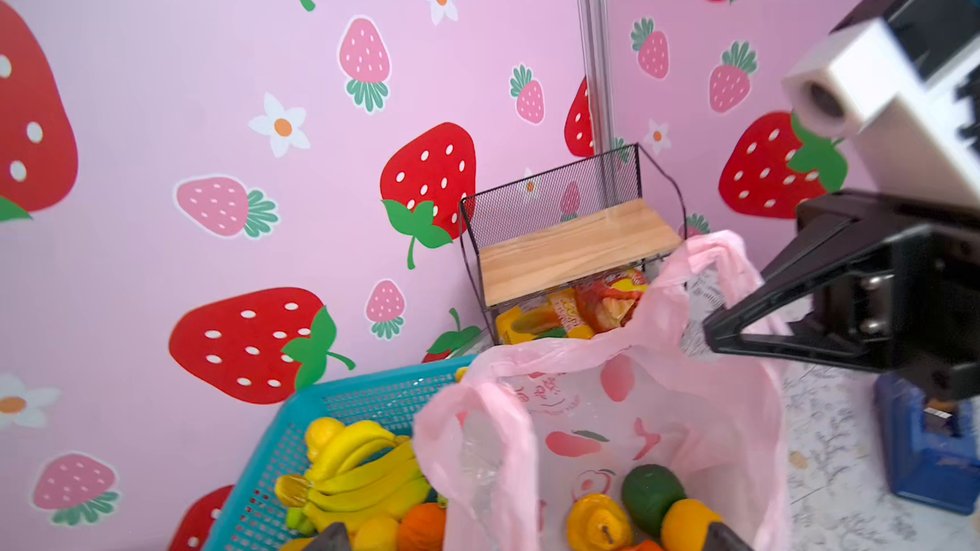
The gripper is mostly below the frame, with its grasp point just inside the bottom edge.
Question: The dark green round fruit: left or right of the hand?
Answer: Right, no doubt.

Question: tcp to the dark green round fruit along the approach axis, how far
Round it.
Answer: About 22 centimeters along the axis.

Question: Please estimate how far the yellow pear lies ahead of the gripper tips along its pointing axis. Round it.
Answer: The yellow pear: 19 centimeters.

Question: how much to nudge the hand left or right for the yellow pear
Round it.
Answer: It's 7 centimeters right.

